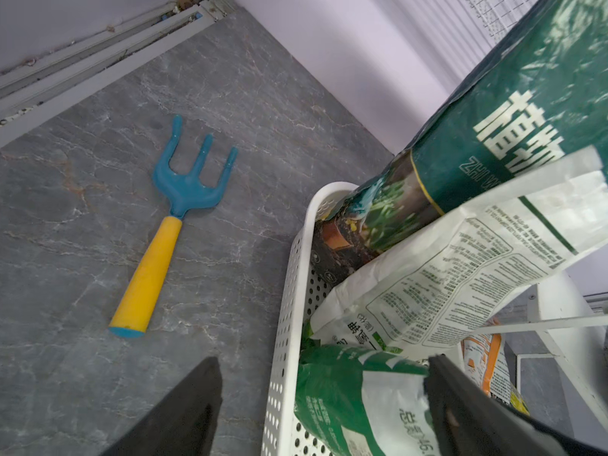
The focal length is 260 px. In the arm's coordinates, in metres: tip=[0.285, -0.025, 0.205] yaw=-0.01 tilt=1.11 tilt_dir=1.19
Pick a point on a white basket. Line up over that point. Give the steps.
White basket: pixel (286, 439)
Where the gripper would land: (195, 376)
Error right in the picture ≈ 0.048 m
Error up in the picture ≈ -0.037 m
Picture right, in the arm's axes = (cos(yaw), sin(yaw)) = (cos(-0.01), sin(-0.01)) = (1.000, -0.010)
Picture up, in the arm's axes = (-sin(yaw), cos(yaw)) = (0.010, 1.000)
Move = error right × picture right + error up × picture up = 0.048 × (1.000, -0.010) + (-0.037) × (0.010, 1.000) = (0.048, -0.037) m
Target = tip + move = (0.285, -0.025) + (0.048, -0.037) = (0.333, -0.062) m
Length of the move = √(0.048² + (-0.037)²) = 0.061 m
Already lined up (within 0.02 m)? 0.061 ≥ 0.02, so no
